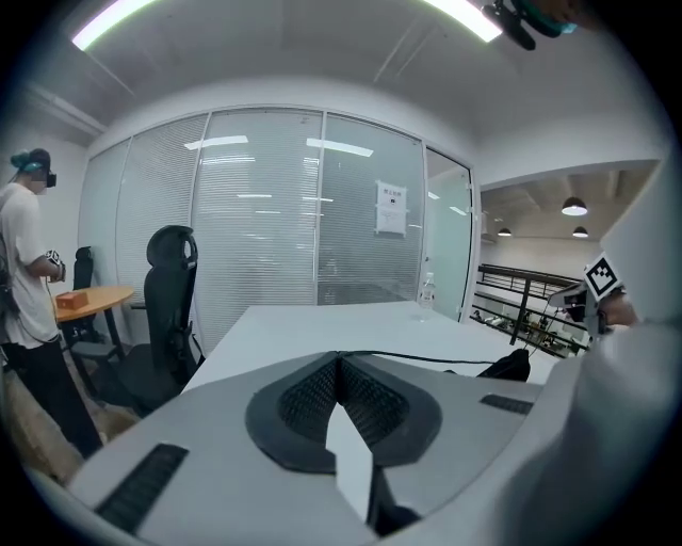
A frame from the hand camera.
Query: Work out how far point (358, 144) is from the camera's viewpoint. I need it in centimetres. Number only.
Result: 124.7
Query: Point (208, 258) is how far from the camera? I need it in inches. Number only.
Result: 42.9
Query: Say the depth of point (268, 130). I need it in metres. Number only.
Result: 1.043
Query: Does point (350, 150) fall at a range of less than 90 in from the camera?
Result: Yes.
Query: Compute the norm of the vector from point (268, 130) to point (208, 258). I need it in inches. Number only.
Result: 47.0
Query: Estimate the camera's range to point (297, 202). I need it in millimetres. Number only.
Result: 1207
